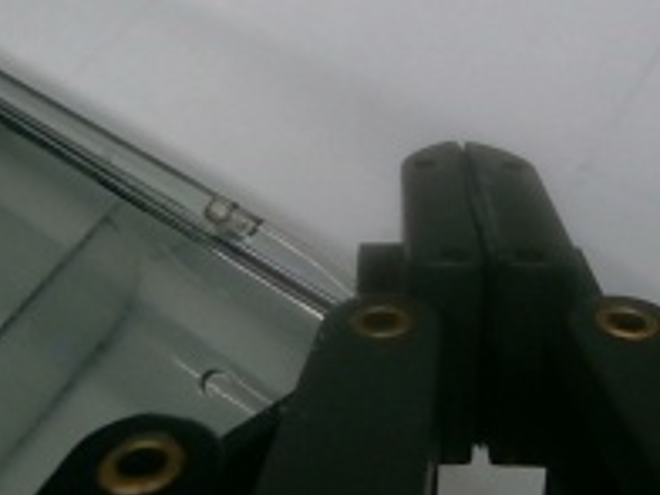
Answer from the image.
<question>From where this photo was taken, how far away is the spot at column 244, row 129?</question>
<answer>Approx. 17.1 cm.</answer>
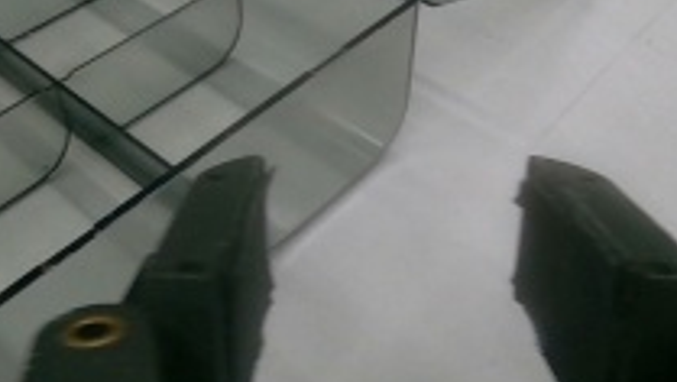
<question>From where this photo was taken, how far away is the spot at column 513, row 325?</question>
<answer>Approx. 15.2 cm.</answer>
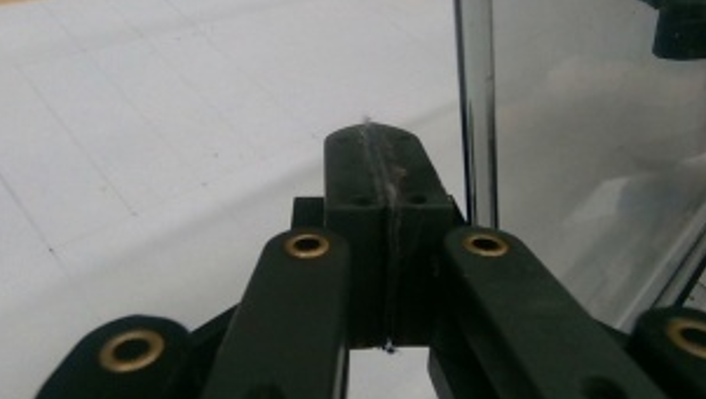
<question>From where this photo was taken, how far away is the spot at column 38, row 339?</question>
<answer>Approx. 15.2 cm.</answer>
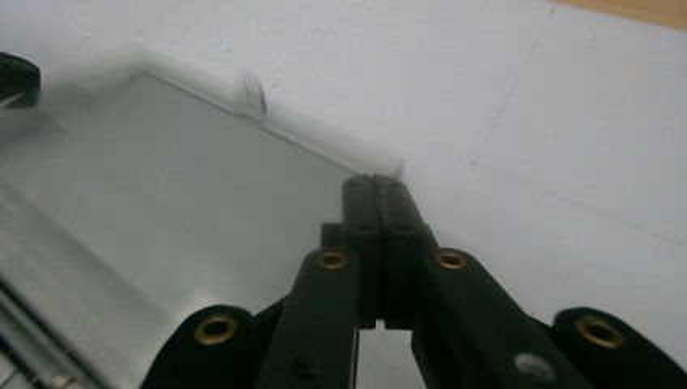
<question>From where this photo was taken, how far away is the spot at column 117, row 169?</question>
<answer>Approx. 18.0 cm.</answer>
